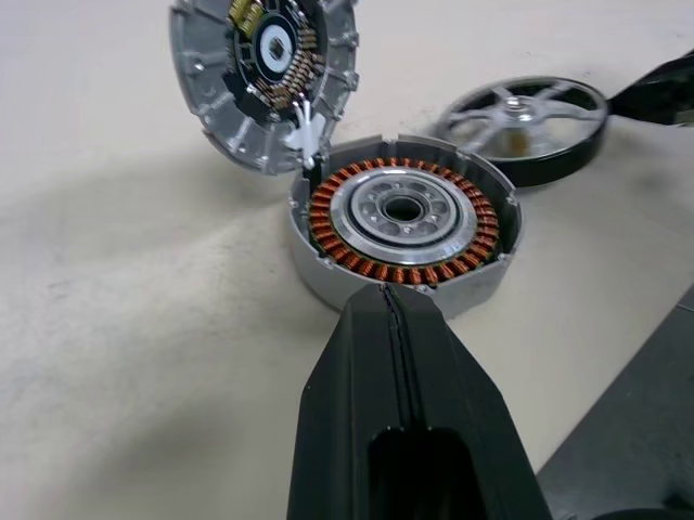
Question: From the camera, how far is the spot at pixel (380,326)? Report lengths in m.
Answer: 0.074 m

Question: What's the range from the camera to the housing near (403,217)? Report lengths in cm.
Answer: 17.9 cm

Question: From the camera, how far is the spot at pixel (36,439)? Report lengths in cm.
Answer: 13.3 cm

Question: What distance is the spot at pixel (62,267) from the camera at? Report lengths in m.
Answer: 0.180 m

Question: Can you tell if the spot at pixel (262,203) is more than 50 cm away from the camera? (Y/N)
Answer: N

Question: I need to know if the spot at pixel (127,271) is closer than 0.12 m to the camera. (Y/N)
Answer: N

